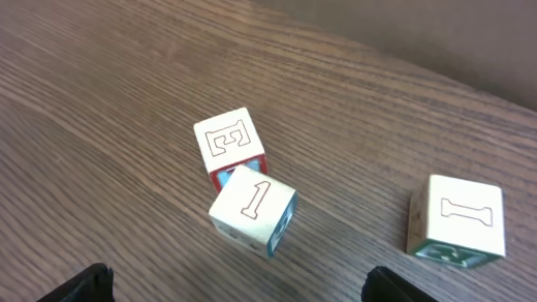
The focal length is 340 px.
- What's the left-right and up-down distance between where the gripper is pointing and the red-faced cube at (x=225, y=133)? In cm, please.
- Left: 1.1 centimetres; up: 1.2 centimetres
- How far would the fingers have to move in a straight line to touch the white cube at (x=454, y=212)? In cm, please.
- Roughly 9.9 centimetres
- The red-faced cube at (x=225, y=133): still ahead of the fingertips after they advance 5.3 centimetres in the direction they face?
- Yes
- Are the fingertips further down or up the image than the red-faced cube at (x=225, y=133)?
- Down
